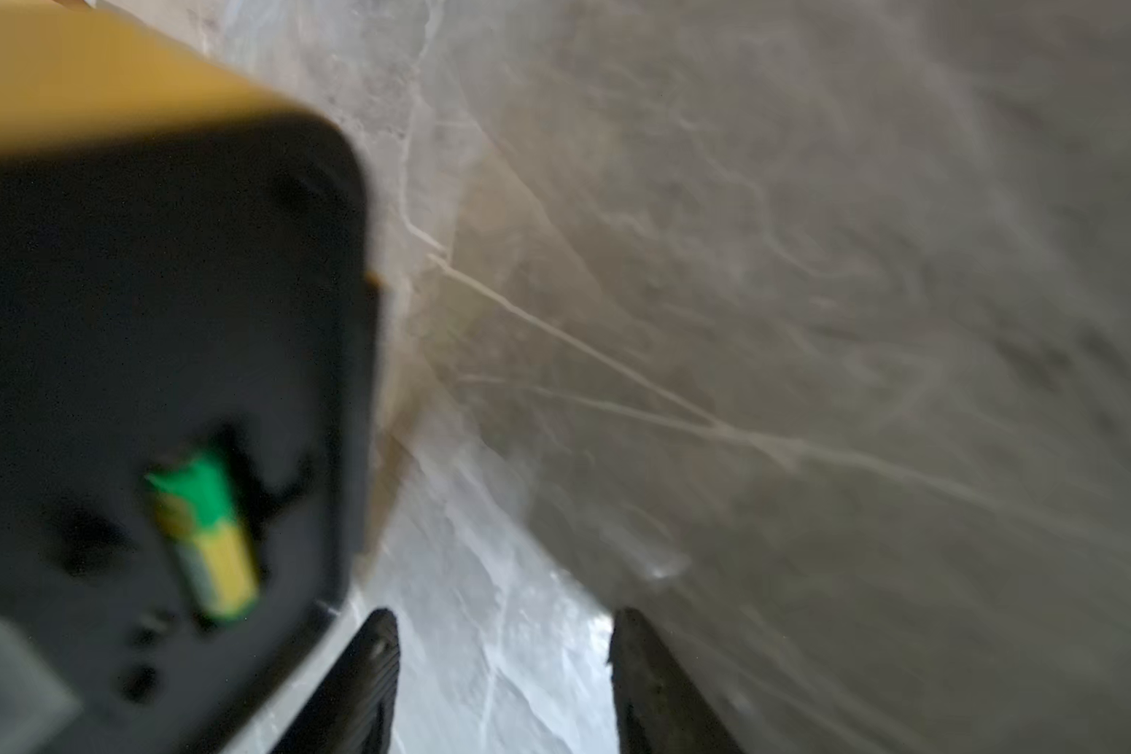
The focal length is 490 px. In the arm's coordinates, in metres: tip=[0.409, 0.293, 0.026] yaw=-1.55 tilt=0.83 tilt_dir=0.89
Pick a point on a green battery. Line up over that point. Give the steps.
Green battery: pixel (192, 491)
Going straight down, the gripper lands at: (558, 604)
Offset right in the picture ≈ -0.027 m
Offset up in the picture ≈ 0.030 m
Picture right, in the arm's axes = (cos(yaw), sin(yaw)) = (cos(-1.55), sin(-1.55)) = (0.021, -1.000)
Picture up, in the arm's axes = (-sin(yaw), cos(yaw)) = (1.000, 0.021)
Move = offset right · picture right + offset up · picture up = -0.027 · (0.021, -1.000) + 0.030 · (1.000, 0.021) = (0.029, 0.028) m
Target = tip + move = (0.409, 0.293) + (0.029, 0.028) = (0.438, 0.321) m
Length of the move = √(0.029² + 0.028²) = 0.040 m
Already lined up (within 0.02 m)? 0.040 ≥ 0.02, so no
